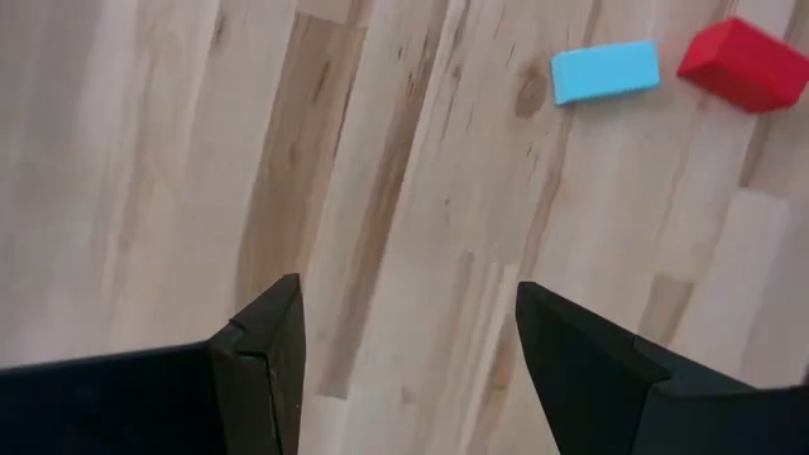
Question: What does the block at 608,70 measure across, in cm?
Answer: 3.0

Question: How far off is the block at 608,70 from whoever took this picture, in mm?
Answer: 243

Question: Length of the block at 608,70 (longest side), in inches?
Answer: 2.5

